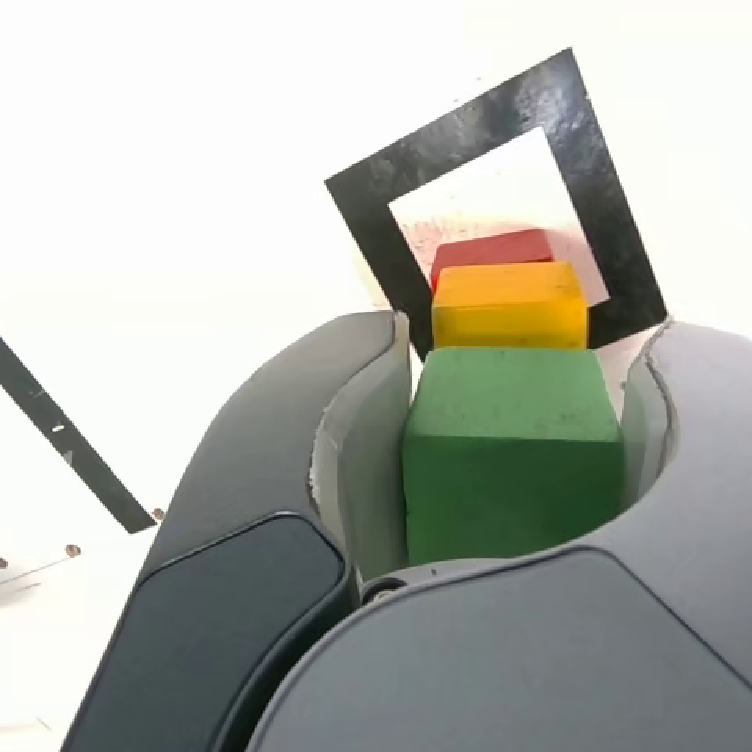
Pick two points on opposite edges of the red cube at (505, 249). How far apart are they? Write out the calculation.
Physical size ≈ 4.4 cm
Endpoints: (431, 271), (547, 238)
Size in the image = sqrt((547 - 431)^2 + (271 - 238)^2) = 121 px
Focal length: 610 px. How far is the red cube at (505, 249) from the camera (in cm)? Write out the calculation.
Depth = focal length * physical size / size in the image = 610 * 4.4 / 121 = 22.2 cm
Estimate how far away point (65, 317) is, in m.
0.27
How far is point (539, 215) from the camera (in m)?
0.23
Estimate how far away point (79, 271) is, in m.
0.26
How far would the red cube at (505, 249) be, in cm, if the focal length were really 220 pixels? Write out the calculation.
Depth = focal length * physical size / size in the image = 220 * 4.4 / 121 = 8.0 cm
